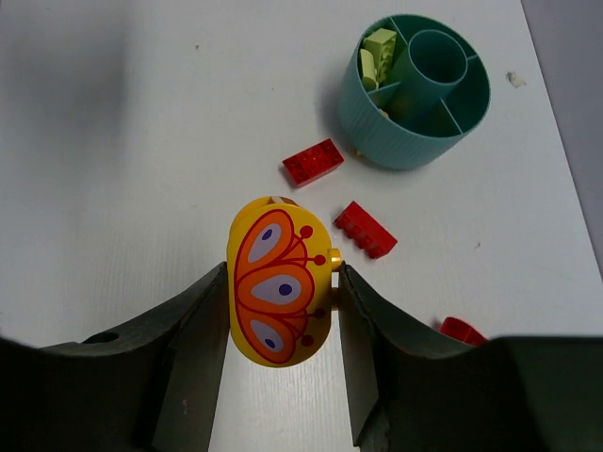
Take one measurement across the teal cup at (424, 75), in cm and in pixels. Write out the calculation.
Actual span ≈ 16.3 cm
Edge pixels: (348, 136), (467, 42)
Span in pixels = √((467 - 348)² + (136 - 42)²) = 152 px
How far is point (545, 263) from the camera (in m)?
0.452
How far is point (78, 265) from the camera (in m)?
0.346
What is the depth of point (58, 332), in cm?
32.8
